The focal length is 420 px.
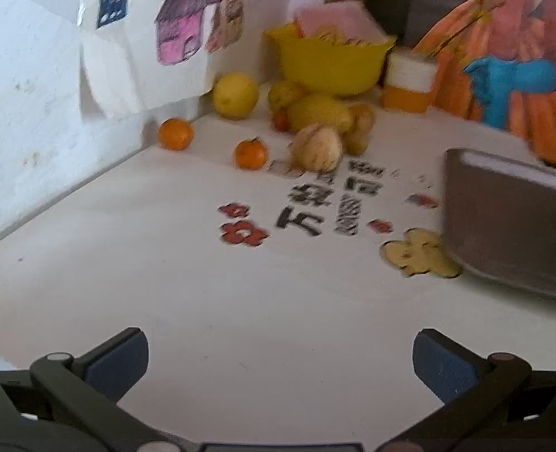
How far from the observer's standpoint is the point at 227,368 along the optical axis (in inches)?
6.82

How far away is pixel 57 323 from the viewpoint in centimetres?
17.4

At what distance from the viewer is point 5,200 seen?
22.1 centimetres

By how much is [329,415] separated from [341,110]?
340mm

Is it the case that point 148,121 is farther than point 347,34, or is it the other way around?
point 347,34

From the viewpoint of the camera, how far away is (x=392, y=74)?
0.620 metres

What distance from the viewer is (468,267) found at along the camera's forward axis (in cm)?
25.0

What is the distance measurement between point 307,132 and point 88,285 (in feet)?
0.771

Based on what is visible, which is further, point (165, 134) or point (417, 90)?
point (417, 90)

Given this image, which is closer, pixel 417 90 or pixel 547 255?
pixel 547 255

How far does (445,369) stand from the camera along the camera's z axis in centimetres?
10.7

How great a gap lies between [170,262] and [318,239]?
0.327ft

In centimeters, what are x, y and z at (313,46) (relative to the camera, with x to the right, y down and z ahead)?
(5.2, -26.5, 57.5)

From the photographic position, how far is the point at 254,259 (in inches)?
9.71

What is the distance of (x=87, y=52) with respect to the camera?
0.256 metres

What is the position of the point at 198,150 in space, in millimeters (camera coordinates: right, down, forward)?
(-76, -72, 387)

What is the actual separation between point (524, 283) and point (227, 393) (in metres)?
0.203

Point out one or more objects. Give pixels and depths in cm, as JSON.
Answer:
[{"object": "yellow plastic bowl", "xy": [329, 64], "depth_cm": 58.9}, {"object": "flat grey metal tray", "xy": [541, 234], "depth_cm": 33.2}, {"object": "white tabletop", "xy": [176, 290], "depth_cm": 21.1}]
